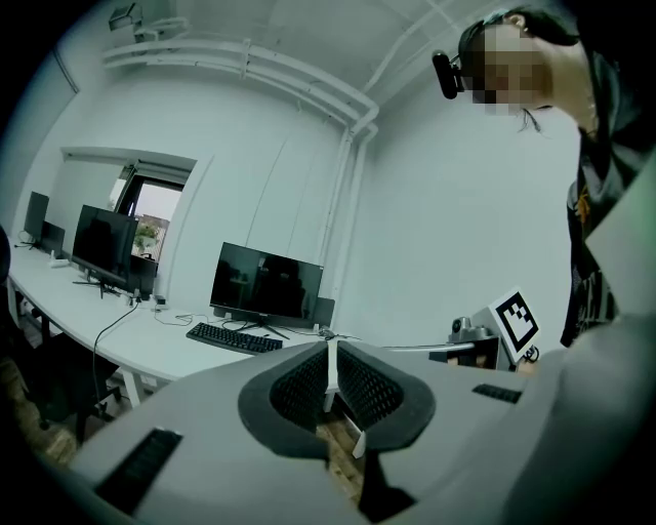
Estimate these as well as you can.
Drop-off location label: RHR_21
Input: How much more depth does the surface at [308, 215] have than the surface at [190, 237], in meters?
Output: 0.407 metres
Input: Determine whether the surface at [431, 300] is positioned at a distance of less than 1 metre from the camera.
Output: yes
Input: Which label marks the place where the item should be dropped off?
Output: The item should be dropped off at RHR_21.
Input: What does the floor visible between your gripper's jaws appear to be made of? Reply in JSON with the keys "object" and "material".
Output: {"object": "floor", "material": "wood or wood-look flooring"}
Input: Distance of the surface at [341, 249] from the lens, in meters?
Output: 1.300 metres
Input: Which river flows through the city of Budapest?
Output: The Danube
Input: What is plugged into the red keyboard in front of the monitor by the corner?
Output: The keyboard in front of that monitor is black, not red, and I can't tell what is plugged into it.
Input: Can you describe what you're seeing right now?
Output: I see a white-walled room with monitors on a long desk by a window, my gripper in the foreground, and a person wearing a head-mounted device on the right.
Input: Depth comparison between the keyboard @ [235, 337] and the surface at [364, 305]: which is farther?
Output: the surface at [364, 305]
